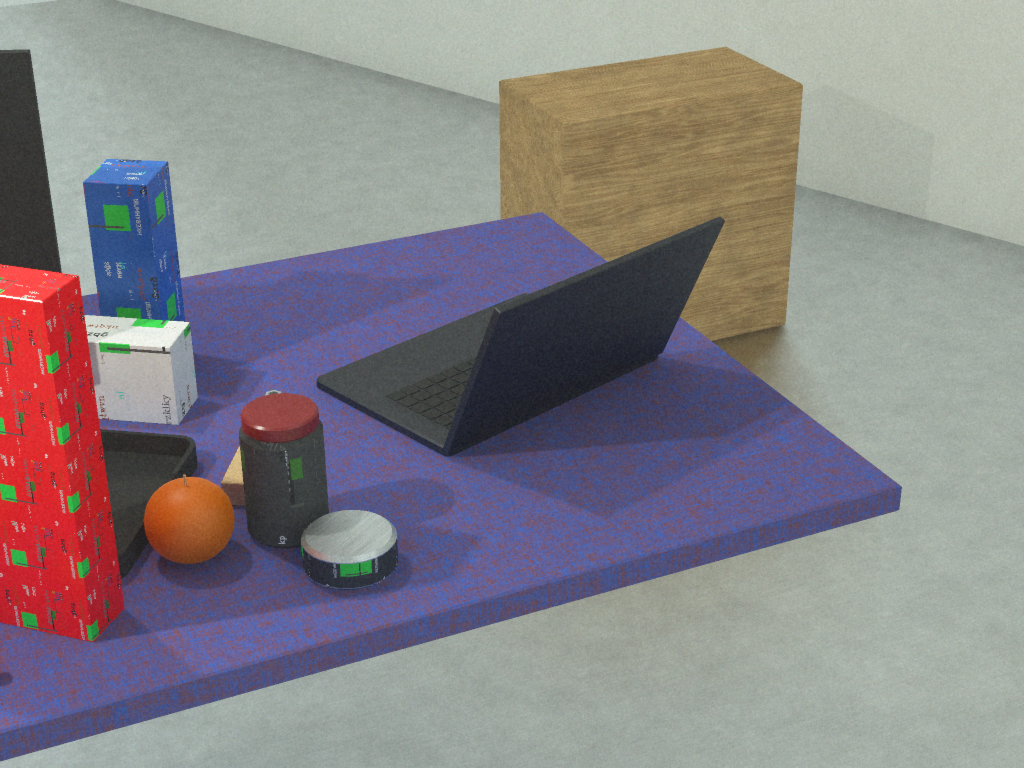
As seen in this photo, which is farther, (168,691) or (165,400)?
(165,400)

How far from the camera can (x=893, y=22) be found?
388.3 centimetres

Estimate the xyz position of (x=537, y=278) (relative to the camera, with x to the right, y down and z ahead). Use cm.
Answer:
(3.1, -12.9, 207.8)

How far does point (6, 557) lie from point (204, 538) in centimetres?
17.0

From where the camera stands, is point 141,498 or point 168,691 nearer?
point 168,691

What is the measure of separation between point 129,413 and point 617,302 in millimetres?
517

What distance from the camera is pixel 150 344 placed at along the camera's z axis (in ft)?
5.637

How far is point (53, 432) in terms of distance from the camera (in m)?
1.330

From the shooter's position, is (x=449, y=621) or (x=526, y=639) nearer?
(x=449, y=621)

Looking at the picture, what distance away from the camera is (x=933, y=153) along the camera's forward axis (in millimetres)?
3935

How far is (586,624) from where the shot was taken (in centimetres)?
257.7

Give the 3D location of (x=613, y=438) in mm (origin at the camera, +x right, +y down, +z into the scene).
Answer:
(103, 55, 1722)

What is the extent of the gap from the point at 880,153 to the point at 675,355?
7.577 feet

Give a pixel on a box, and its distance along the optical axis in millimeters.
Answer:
[134,240], 1768 millimeters

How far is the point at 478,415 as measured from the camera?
167.0cm

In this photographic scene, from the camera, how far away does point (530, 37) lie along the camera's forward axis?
4636mm

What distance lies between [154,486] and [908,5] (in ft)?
8.875

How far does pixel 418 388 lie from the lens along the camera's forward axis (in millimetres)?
1797

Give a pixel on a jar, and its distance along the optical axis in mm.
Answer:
(282, 468), 1500 mm
